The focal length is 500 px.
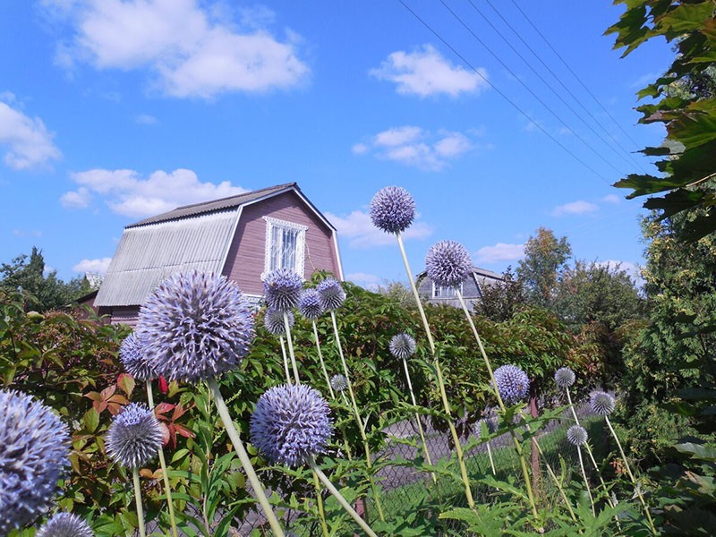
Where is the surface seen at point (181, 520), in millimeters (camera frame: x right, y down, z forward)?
(-738, 1052, 2086)

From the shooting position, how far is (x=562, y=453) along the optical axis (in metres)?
8.53

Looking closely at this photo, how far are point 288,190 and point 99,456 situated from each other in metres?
19.8

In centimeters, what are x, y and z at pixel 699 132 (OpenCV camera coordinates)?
(69, -27, 101)

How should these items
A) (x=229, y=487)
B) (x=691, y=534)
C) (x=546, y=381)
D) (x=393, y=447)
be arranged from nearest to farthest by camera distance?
(x=691, y=534), (x=229, y=487), (x=393, y=447), (x=546, y=381)

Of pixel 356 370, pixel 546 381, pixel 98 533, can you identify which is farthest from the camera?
pixel 546 381

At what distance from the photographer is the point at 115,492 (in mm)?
2455

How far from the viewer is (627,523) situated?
2.69 m

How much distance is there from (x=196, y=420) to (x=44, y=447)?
1.54 meters

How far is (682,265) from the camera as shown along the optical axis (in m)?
5.96

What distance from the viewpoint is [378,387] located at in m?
3.96

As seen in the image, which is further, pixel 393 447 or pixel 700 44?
pixel 393 447

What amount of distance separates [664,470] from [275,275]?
7.26 feet

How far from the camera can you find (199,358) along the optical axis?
4.90 ft

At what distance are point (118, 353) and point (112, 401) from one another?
0.95ft

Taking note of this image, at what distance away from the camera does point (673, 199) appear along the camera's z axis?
4.25ft

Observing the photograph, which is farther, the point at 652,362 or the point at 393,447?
the point at 652,362

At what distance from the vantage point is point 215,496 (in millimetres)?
1957

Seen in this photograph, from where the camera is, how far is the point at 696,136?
102cm

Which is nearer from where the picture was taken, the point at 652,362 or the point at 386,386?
the point at 386,386

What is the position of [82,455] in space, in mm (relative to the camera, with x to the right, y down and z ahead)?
(-1257, 852, 2281)

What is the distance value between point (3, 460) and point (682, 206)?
1746 mm

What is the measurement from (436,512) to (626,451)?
4754 mm
